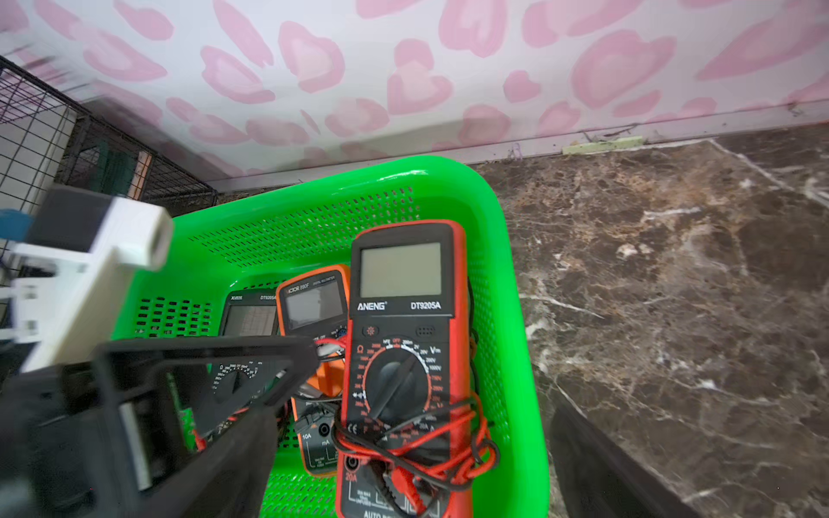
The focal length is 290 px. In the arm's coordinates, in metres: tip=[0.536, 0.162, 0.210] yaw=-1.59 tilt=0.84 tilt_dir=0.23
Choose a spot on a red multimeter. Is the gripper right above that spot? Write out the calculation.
Red multimeter: pixel (407, 355)
Where the gripper would land: (451, 401)
Gap right in the image ≈ -0.028 m
Gap up in the image ≈ 0.025 m
Image right, in the arm's axes = (cos(yaw), sin(yaw)) = (cos(-1.59), sin(-1.59)) = (-0.019, -1.000)
Image up, in the arm's axes = (-sin(yaw), cos(yaw)) = (1.000, -0.019)
Move = gap right * image right + gap up * image up = -0.028 * (-0.019, -1.000) + 0.025 * (1.000, -0.019) = (0.026, 0.028) m
Target = tip + move = (0.536, 0.162) + (0.026, 0.028) = (0.562, 0.190) m
Distance to move = sqrt(0.026^2 + 0.028^2) = 0.038 m
Lined up (within 0.02 m)? 0.038 >= 0.02, so no
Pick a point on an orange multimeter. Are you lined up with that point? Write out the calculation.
Orange multimeter: pixel (312, 297)
Where the gripper would land: (451, 401)
Gap right in the image ≈ -0.121 m
Gap up in the image ≈ 0.072 m
Image right, in the arm's axes = (cos(yaw), sin(yaw)) = (cos(-1.59), sin(-1.59)) = (-0.019, -1.000)
Image up, in the arm's axes = (-sin(yaw), cos(yaw)) = (1.000, -0.019)
Move = gap right * image right + gap up * image up = -0.121 * (-0.019, -1.000) + 0.072 * (1.000, -0.019) = (0.074, 0.120) m
Target = tip + move = (0.536, 0.162) + (0.074, 0.120) = (0.610, 0.282) m
Distance to move = sqrt(0.074^2 + 0.120^2) = 0.141 m
Lined up (within 0.02 m)? 0.141 >= 0.02, so no
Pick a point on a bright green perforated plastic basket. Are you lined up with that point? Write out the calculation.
Bright green perforated plastic basket: pixel (246, 243)
Where the gripper would land: (451, 401)
Gap right in the image ≈ -0.222 m
Gap up in the image ≈ 0.136 m
Image right, in the arm's axes = (cos(yaw), sin(yaw)) = (cos(-1.59), sin(-1.59)) = (-0.019, -1.000)
Image up, in the arm's axes = (-sin(yaw), cos(yaw)) = (1.000, -0.019)
Move = gap right * image right + gap up * image up = -0.222 * (-0.019, -1.000) + 0.136 * (1.000, -0.019) = (0.140, 0.219) m
Target = tip + move = (0.536, 0.162) + (0.140, 0.219) = (0.676, 0.381) m
Distance to move = sqrt(0.140^2 + 0.219^2) = 0.260 m
Lined up (within 0.02 m)? 0.260 >= 0.02, so no
